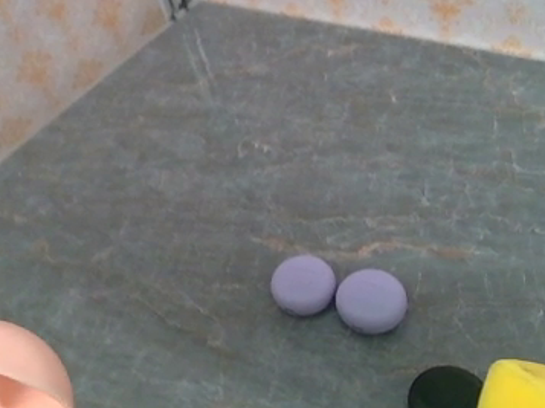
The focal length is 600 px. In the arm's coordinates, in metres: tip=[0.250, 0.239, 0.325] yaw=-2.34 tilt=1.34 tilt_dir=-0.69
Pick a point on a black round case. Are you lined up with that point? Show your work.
Black round case: at (443, 405)
Where the gripper would land if lowered straight down: below the picture
Offset right in the picture ~ 0.066 m
Offset up in the picture ~ 0.131 m
Picture right, in the arm's axes = (cos(yaw), sin(yaw)) = (cos(-2.34), sin(-2.34)) = (-0.696, -0.718)
Picture up, in the arm's axes = (-sin(yaw), cos(yaw)) = (0.718, -0.696)
Move = offset right * picture right + offset up * picture up = 0.066 * (-0.696, -0.718) + 0.131 * (0.718, -0.696) = (0.048, -0.139) m
Goal = tip + move = (0.250, 0.239) + (0.048, -0.139) = (0.298, 0.100) m
Length of the move = sqrt(0.048**2 + (-0.139)**2) = 0.147 m
Lined up (within 0.02 m)? 0.147 >= 0.02, so no
